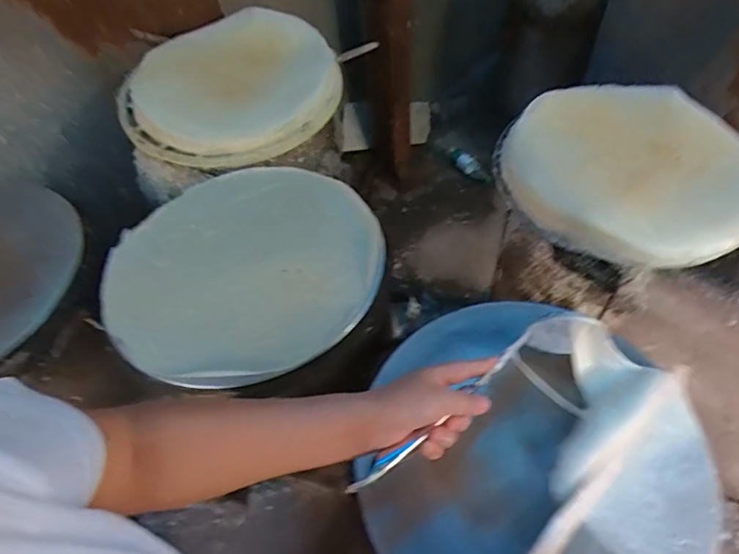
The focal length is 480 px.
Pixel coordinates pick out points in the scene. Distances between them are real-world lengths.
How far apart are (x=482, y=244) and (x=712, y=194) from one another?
997 mm

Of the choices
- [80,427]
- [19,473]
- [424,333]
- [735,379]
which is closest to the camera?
[19,473]

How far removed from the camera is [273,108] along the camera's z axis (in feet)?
3.17

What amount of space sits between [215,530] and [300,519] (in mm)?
230

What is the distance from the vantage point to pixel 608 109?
0.76 m

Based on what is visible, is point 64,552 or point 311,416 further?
point 311,416

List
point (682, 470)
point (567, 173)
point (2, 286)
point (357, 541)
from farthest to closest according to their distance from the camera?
point (357, 541) > point (2, 286) > point (567, 173) > point (682, 470)

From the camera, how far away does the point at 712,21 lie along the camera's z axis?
1117 millimetres

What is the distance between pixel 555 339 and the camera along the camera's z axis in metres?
0.56

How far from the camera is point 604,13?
1.54m

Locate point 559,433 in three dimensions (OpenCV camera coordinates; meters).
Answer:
(0.209, 0.172, 0.509)

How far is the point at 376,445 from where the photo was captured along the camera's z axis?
40.5 cm

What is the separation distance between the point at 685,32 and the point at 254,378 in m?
1.35

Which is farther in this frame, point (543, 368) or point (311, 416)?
point (543, 368)

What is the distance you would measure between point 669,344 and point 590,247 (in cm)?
100.7

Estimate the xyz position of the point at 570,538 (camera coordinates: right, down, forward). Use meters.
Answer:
(0.195, 0.255, 0.450)

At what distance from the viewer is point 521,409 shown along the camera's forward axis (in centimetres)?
53.0

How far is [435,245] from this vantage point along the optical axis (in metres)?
1.72

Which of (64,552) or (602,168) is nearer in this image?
(64,552)

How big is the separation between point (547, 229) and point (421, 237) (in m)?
1.20

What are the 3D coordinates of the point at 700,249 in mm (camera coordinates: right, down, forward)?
(448, -37, 613)

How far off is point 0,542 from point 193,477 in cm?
16.5

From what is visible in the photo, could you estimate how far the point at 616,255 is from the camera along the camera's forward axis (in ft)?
2.11
